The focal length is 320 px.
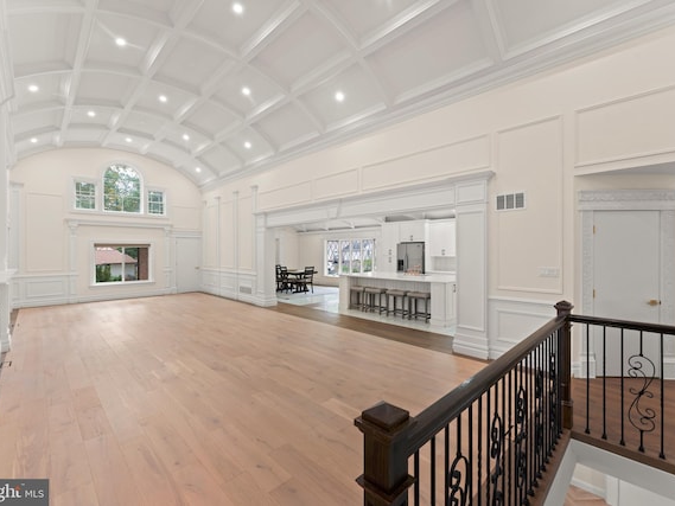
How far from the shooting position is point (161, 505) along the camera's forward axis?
1.93 m

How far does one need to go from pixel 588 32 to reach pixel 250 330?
6.59 m

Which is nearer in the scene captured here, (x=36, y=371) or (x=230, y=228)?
(x=36, y=371)

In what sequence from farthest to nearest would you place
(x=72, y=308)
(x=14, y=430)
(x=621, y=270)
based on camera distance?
(x=72, y=308)
(x=621, y=270)
(x=14, y=430)

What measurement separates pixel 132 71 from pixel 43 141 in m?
4.79

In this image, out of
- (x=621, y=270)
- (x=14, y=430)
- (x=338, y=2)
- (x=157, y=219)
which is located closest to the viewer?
(x=14, y=430)

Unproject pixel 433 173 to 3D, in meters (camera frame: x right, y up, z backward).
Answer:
(1.55, 1.28, -5.10)

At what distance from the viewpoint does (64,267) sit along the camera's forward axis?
960cm

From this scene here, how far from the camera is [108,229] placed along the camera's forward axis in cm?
1047

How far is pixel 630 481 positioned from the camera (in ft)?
8.08

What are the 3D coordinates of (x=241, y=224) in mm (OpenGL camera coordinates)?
(-2950, 880, -9964)

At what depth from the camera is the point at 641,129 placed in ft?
10.9

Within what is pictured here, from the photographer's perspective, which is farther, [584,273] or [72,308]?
[72,308]

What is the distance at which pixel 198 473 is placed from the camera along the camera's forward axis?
221cm

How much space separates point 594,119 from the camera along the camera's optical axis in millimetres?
3588

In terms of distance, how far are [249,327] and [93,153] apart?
8.26 m

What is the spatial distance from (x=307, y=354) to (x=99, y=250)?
977 centimetres

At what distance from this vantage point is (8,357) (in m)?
4.77

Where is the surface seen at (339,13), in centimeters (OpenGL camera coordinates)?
(4, 340, -454)

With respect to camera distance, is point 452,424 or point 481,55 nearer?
point 452,424

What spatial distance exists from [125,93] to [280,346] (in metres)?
6.64

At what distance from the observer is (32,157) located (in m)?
9.18

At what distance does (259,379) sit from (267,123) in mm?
6029
